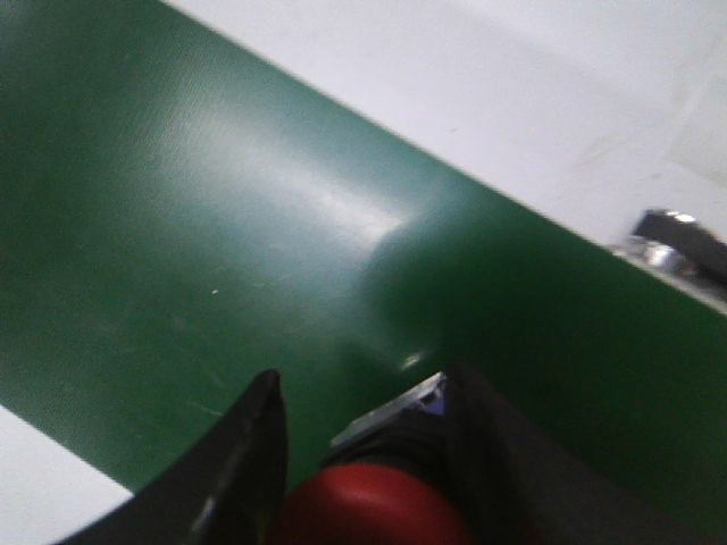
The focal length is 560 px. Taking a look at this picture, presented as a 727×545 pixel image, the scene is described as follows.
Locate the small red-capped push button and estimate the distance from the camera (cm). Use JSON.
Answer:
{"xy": [369, 506], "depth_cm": 9.1}

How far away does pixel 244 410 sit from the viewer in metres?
0.094

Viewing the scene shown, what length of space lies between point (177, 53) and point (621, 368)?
0.175 meters

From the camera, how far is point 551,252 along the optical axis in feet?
0.572

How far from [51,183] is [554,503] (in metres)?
0.191

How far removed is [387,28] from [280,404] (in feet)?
0.660

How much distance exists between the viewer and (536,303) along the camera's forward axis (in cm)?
17.5

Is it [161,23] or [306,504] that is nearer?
[306,504]

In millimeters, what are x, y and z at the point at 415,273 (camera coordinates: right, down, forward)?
(18, 4, 180)

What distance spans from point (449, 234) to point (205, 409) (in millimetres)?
100

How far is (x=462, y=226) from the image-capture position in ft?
0.583

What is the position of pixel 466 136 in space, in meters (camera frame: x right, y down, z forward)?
(0.047, -0.054, 0.249)

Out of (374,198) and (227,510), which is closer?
(227,510)

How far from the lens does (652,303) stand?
0.171m

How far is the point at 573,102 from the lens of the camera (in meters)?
0.244

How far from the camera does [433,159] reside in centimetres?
17.8

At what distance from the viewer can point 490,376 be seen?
0.177 m

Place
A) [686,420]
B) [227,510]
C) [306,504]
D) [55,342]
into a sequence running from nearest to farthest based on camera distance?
[227,510], [306,504], [686,420], [55,342]
